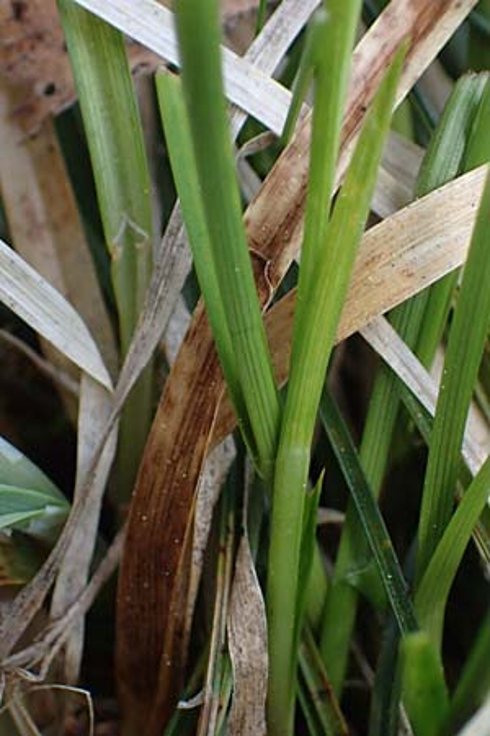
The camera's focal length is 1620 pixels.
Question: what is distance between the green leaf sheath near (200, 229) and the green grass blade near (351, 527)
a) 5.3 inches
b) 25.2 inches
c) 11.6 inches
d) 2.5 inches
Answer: d) 2.5 inches

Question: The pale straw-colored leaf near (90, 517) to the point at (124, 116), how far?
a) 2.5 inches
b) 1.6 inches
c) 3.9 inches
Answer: a) 2.5 inches

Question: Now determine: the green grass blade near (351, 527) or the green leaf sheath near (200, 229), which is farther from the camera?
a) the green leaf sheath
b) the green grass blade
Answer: b) the green grass blade

